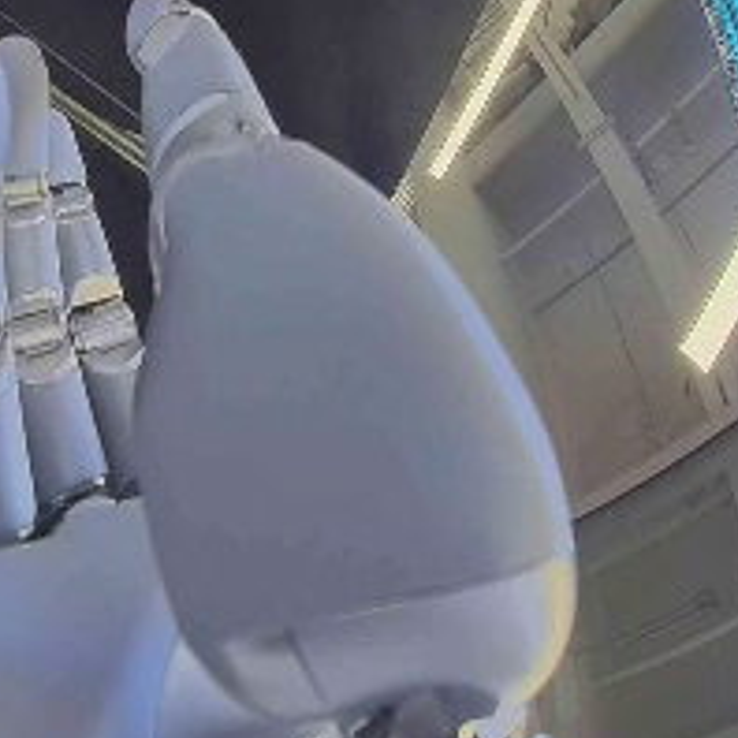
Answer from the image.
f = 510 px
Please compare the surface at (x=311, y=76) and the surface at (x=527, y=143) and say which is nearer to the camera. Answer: surface at (x=311, y=76)
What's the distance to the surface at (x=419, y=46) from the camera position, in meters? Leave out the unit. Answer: 1.1
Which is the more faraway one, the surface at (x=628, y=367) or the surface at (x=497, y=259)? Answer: surface at (x=497, y=259)
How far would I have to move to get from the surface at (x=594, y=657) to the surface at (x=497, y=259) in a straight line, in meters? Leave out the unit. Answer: 1.7
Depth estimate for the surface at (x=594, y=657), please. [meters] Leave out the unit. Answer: 2.0
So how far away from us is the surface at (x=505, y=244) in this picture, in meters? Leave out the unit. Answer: 3.0
